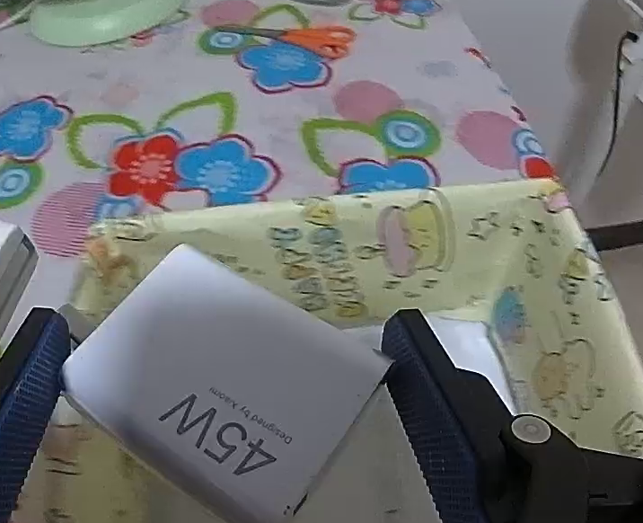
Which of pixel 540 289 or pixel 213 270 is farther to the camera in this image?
pixel 540 289

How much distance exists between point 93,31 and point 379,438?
0.427m

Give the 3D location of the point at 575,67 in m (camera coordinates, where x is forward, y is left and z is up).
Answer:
(0.766, -0.409, 0.281)

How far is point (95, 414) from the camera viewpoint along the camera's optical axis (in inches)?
4.05

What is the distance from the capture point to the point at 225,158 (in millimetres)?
363

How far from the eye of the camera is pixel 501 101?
41.2 cm

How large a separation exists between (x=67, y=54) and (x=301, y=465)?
474 millimetres

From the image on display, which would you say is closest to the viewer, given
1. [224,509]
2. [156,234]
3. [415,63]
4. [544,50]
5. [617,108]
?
[224,509]

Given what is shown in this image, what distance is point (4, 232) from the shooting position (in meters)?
0.125

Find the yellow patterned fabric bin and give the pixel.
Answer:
[564, 298]

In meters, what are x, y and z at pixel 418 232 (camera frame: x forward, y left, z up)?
(0.224, -0.039, 0.011)

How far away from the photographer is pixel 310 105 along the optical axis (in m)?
0.399

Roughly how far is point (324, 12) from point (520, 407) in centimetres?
40.1

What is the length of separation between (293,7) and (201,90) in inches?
6.12

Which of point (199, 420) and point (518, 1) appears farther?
point (518, 1)

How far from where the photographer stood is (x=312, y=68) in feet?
1.404

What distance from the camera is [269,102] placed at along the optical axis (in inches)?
15.76

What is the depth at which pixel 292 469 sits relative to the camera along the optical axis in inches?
3.77
